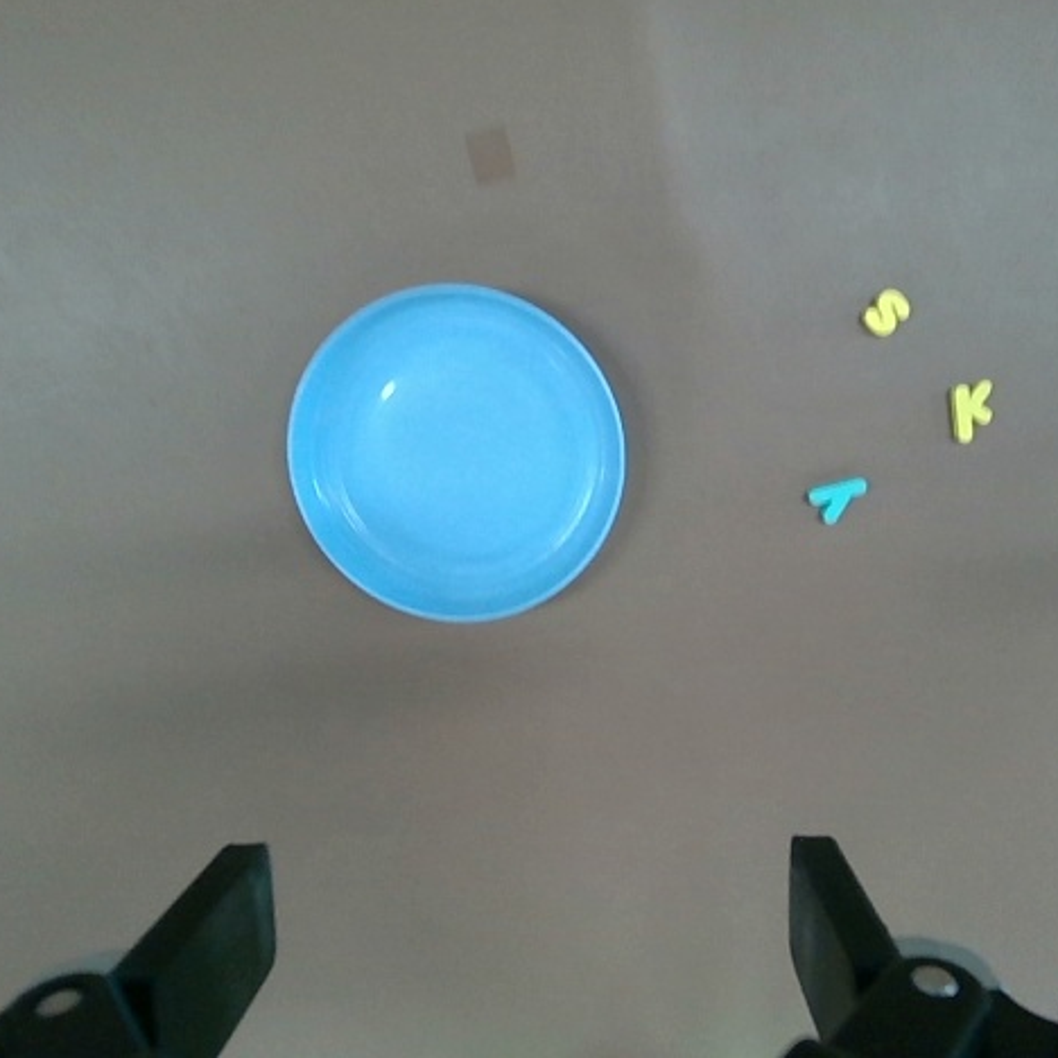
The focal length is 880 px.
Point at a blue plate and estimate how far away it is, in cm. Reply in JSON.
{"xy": [455, 435], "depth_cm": 52.6}
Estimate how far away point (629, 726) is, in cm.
57.3
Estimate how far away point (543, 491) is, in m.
0.532
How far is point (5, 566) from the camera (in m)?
0.556
